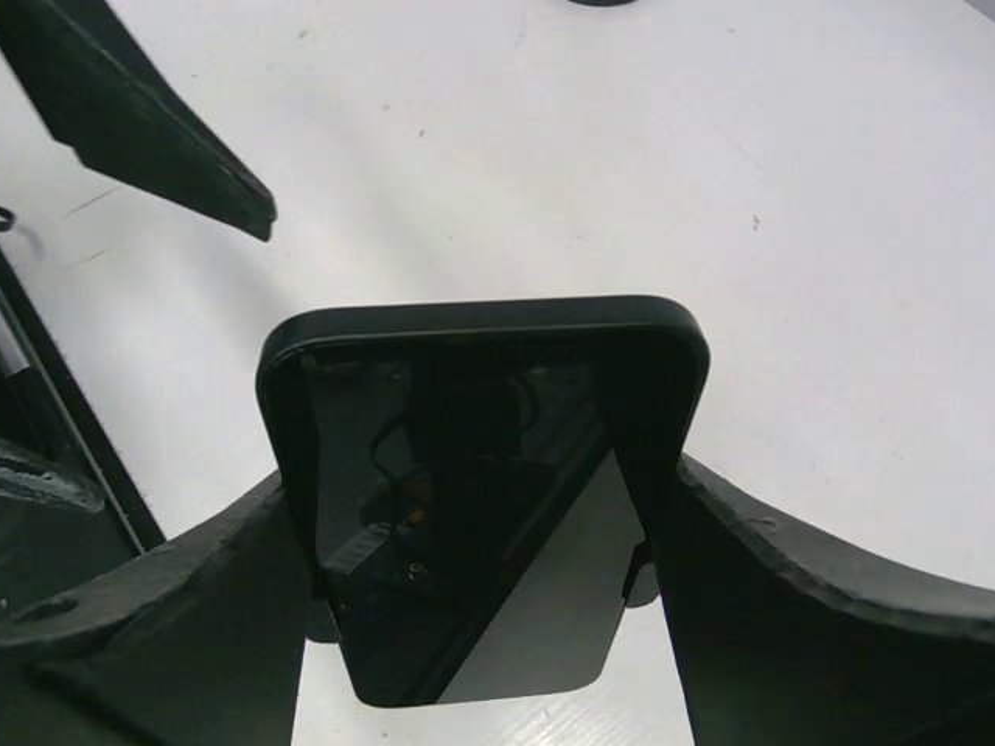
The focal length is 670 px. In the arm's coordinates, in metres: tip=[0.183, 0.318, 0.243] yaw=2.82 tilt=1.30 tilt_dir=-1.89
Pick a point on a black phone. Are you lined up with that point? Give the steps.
Black phone: at (478, 423)
Where the gripper would land if lowered vertically: (470, 445)
Gap right in the image ≈ 0.001 m
Gap up in the image ≈ -0.009 m (as if seen from straight overhead; perspective puts the point's pixel above the landing spot)
Image right, in the arm's axes = (cos(yaw), sin(yaw)) = (cos(2.82), sin(2.82)) = (-0.949, 0.316)
Image up, in the arm's axes = (-sin(yaw), cos(yaw)) = (-0.316, -0.949)
Move = gap right * image right + gap up * image up = 0.001 * (-0.949, 0.316) + (-0.009) * (-0.316, -0.949) = (0.002, 0.009) m
New position = tip + move = (0.183, 0.318) + (0.002, 0.009) = (0.185, 0.327) m
Distance to move = sqrt(0.002^2 + 0.009^2) = 0.009 m
Lined up (within 0.02 m)? 0.009 < 0.02, so yes
